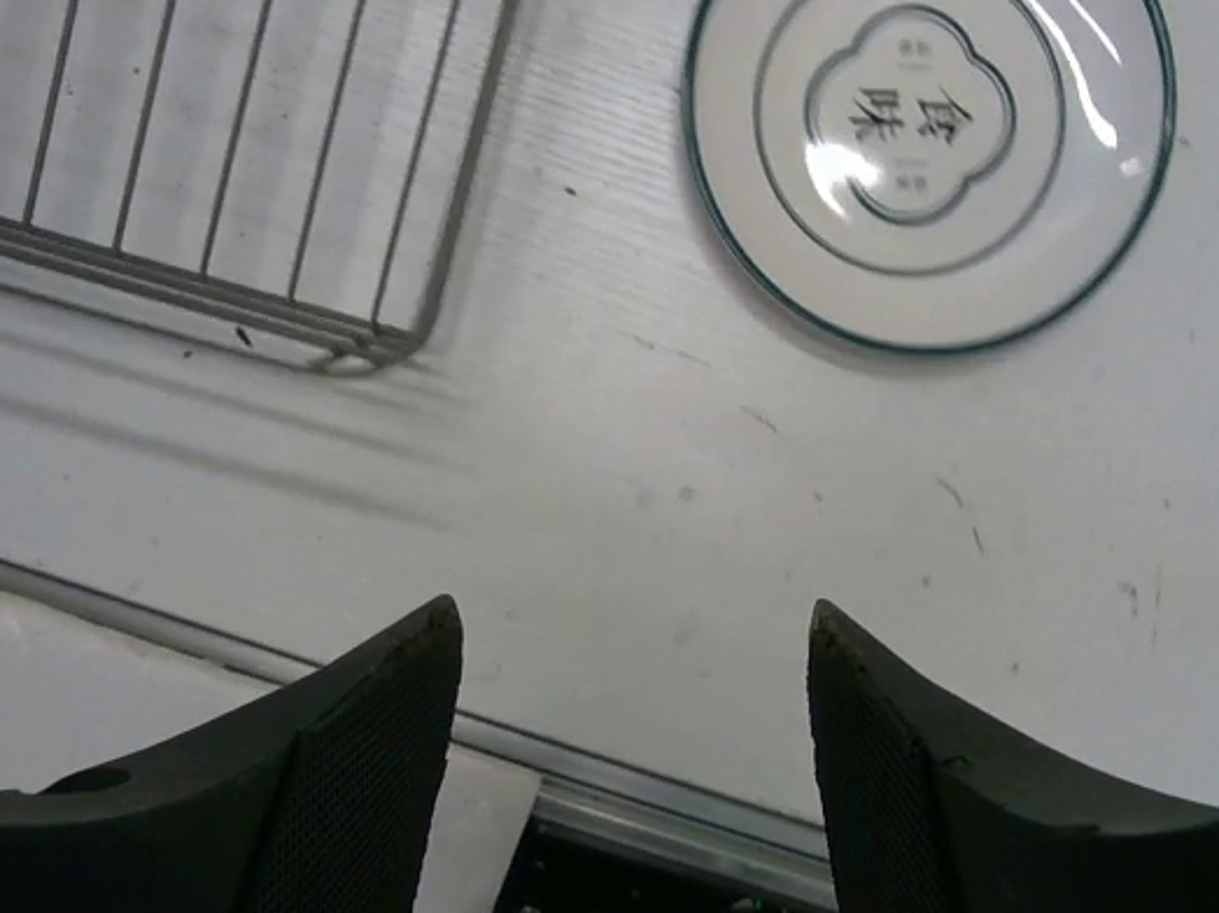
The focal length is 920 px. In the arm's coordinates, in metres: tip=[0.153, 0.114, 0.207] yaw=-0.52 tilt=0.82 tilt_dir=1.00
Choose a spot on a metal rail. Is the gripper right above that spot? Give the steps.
Metal rail: at (623, 776)
Where the gripper would land: (627, 527)
Error right in the image ≈ -0.001 m
Error up in the image ≈ -0.099 m
Image right, in the arm's axes = (cos(yaw), sin(yaw)) = (cos(-0.52), sin(-0.52)) = (0.868, -0.497)
Image up, in the arm's axes = (-sin(yaw), cos(yaw)) = (0.497, 0.868)
Move = error right * image right + error up * image up = -0.001 * (0.868, -0.497) + (-0.099) * (0.497, 0.868) = (-0.050, -0.085) m
New position = tip + move = (0.153, 0.114) + (-0.050, -0.085) = (0.103, 0.029) m
Length of the move = sqrt((-0.050)^2 + (-0.085)^2) = 0.099 m
Lined up (within 0.02 m)? 0.099 >= 0.02, so no
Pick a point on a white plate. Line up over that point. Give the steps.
White plate: at (931, 136)
Where the gripper would land: (627, 527)
Error right in the image ≈ 0.112 m
Error up in the image ≈ 0.146 m
Image right, in the arm's axes = (cos(yaw), sin(yaw)) = (cos(-0.52), sin(-0.52)) = (0.868, -0.497)
Image up, in the arm's axes = (-sin(yaw), cos(yaw)) = (0.497, 0.868)
Move = error right * image right + error up * image up = 0.112 * (0.868, -0.497) + 0.146 * (0.497, 0.868) = (0.170, 0.071) m
New position = tip + move = (0.153, 0.114) + (0.170, 0.071) = (0.323, 0.185) m
Length of the move = sqrt(0.170^2 + 0.071^2) = 0.184 m
Lined up before the move (within 0.02 m)? 0.184 >= 0.02, so no
